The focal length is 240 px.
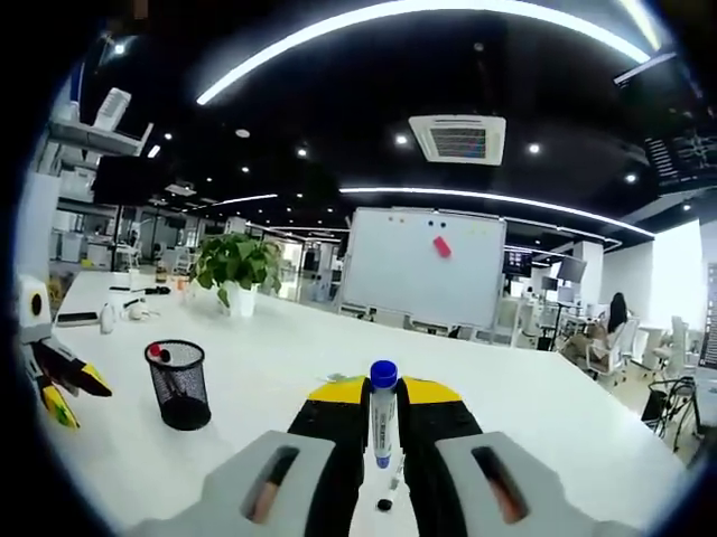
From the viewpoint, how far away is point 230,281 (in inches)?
27.00

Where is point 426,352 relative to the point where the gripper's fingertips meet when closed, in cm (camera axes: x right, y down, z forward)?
(15.3, 19.9, 59.6)

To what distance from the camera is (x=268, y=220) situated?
4.692 m

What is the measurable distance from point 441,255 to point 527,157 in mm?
2483

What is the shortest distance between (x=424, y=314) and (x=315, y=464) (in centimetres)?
128.2

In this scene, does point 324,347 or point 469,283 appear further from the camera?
point 469,283

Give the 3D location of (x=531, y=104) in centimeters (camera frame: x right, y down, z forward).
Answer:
(154.4, -168.3, 148.8)

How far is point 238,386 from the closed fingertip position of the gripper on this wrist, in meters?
0.357

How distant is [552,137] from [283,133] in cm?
346.3

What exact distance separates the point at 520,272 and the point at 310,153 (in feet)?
11.670

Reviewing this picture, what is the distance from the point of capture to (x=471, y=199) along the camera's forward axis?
4.143m

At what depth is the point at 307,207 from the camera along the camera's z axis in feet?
15.898

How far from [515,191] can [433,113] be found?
7.916 ft

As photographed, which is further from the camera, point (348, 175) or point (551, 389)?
point (348, 175)

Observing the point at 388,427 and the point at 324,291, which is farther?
the point at 324,291

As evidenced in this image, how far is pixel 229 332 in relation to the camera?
579 millimetres

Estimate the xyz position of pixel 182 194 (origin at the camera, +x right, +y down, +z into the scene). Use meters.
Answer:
(-4.510, -1.874, 3.891)

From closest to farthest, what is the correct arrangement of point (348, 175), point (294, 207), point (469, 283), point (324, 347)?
point (324, 347)
point (469, 283)
point (348, 175)
point (294, 207)

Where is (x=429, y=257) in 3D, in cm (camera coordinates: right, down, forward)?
(29.9, -9.1, 128.3)

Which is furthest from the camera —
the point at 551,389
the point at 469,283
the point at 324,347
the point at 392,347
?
the point at 469,283

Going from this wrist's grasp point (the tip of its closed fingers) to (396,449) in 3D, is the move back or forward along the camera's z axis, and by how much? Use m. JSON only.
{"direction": "forward", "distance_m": 0.127}

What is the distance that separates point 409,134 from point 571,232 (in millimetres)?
4669

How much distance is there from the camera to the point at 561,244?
462.4 centimetres

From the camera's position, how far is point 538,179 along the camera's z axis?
2808 millimetres

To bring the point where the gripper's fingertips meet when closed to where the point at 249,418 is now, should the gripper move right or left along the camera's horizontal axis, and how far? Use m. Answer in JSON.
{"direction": "left", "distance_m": 0.193}

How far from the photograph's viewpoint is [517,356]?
72.7 cm

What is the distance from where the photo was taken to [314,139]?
9.294 feet
